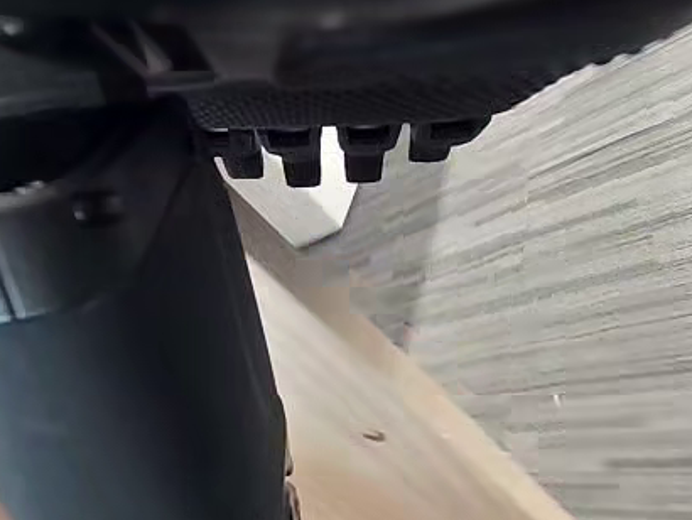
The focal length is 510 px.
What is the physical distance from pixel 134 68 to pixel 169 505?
0.049 m

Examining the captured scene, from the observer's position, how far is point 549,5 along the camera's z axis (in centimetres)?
4.8

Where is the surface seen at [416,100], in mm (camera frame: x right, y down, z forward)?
(9, -20, 66)

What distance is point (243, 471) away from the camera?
0.068 metres

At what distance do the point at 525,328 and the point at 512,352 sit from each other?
0.182 feet

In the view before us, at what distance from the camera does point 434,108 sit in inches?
2.78

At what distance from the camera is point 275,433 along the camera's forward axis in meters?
0.080

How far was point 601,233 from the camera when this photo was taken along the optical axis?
1.057 m

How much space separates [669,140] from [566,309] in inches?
17.21

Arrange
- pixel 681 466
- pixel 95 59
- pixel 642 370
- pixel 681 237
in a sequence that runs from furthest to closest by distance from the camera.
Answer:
1. pixel 681 237
2. pixel 642 370
3. pixel 681 466
4. pixel 95 59

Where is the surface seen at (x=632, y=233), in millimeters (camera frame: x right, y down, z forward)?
(538, -49, 1012)

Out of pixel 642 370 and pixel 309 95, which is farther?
pixel 642 370

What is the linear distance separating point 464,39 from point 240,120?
3.1 centimetres

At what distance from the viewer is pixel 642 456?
2.475ft

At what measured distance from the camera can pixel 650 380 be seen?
81.6cm

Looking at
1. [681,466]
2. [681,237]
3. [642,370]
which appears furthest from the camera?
[681,237]

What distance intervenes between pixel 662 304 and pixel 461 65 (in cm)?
97.4

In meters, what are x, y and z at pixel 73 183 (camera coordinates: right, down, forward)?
(-0.026, -0.007, 0.046)

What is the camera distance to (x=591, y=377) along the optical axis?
2.868 ft

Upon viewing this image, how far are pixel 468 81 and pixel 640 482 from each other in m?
0.847

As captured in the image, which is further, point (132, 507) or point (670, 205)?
point (670, 205)

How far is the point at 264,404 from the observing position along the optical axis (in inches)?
2.87
